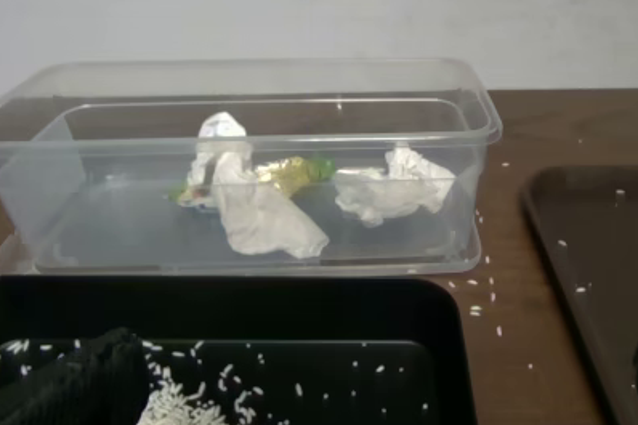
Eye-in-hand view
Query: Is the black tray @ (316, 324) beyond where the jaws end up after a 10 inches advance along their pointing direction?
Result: No.
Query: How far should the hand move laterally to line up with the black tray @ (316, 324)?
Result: 1.6 inches to the left.
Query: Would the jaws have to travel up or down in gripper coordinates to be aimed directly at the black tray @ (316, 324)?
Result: Down.
